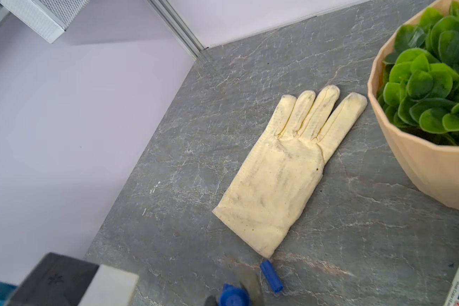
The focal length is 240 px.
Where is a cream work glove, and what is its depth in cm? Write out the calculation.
Location: (264, 200)
Edges: (241, 238), (333, 85)
Apparent size = sqrt((333 - 241)**2 + (238 - 85)**2) = 179 px
Physical size ~ 24.5 cm
Depth = focal length * physical size / apparent size = 240 * 24.5 / 179 = 32.8 cm
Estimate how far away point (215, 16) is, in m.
0.638
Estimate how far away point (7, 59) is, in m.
0.500
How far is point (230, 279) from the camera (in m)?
0.325
